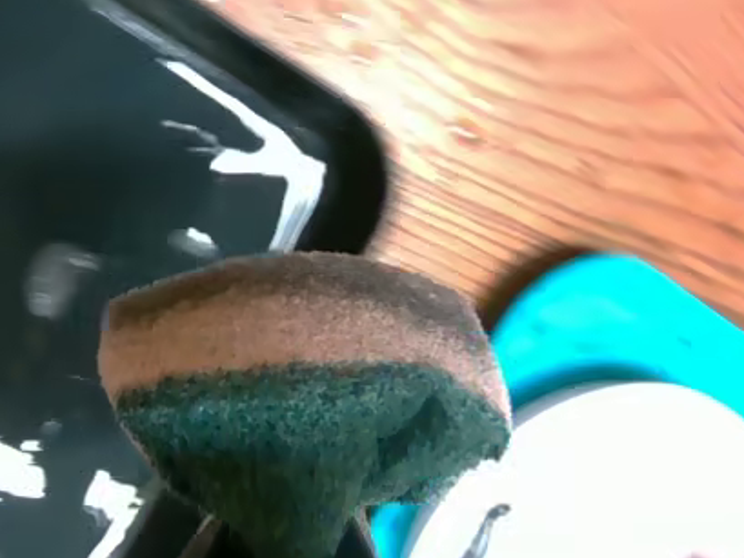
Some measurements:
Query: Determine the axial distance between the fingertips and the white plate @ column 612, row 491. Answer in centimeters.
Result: 13.6 centimeters.
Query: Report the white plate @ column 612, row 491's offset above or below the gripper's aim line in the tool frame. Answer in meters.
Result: Down by 0.122 meters.
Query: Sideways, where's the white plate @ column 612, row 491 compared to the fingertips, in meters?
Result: Right by 0.151 meters.
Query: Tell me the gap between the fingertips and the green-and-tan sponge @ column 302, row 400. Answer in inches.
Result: 1.3 inches.
